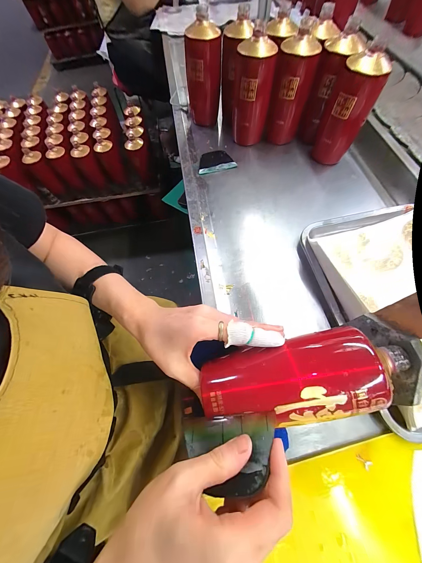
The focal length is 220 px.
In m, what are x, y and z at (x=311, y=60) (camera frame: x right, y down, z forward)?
(0.203, -0.445, 0.443)

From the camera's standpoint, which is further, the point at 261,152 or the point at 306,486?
the point at 261,152

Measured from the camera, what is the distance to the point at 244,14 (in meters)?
0.46

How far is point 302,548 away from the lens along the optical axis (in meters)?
0.24

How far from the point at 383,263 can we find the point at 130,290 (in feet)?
1.43

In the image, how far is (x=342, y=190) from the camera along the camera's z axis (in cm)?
52.2

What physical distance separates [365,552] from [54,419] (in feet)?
1.13

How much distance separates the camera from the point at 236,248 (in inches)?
16.62

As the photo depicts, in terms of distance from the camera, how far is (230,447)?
0.18 m

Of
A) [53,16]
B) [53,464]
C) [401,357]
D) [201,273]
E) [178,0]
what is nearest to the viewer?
[53,464]

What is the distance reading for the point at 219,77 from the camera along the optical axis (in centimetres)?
60.8

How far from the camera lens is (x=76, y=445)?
0.17m

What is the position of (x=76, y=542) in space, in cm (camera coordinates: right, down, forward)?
(-12.9, 25.0, 21.1)

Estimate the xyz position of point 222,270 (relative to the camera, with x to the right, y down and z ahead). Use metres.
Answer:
(0.022, -0.020, 0.403)

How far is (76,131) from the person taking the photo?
916mm

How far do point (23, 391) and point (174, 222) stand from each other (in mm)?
1081

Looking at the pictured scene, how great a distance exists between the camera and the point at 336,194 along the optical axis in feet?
1.71

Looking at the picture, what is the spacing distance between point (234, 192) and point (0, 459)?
51.1cm

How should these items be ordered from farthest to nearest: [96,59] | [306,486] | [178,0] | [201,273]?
[96,59] > [178,0] > [201,273] > [306,486]

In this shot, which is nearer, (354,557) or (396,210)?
(354,557)

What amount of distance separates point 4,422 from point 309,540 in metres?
0.33

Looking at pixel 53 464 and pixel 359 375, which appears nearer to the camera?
pixel 53 464

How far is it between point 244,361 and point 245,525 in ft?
0.39
